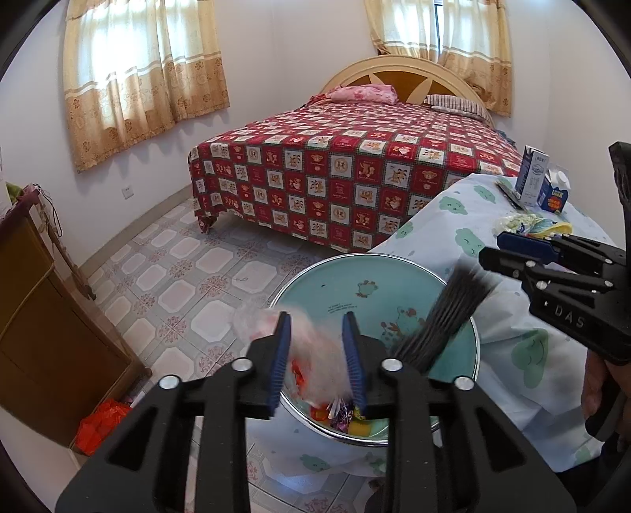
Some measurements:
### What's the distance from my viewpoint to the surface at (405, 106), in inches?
The depth is 71 in.

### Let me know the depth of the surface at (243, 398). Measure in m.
Somewhere near 0.06 m.

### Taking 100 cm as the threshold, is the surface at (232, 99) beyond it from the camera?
yes

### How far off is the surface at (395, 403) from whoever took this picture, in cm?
6 cm, roughly.

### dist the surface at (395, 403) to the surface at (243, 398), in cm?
About 5 cm, straight-line.

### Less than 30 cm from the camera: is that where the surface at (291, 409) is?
yes

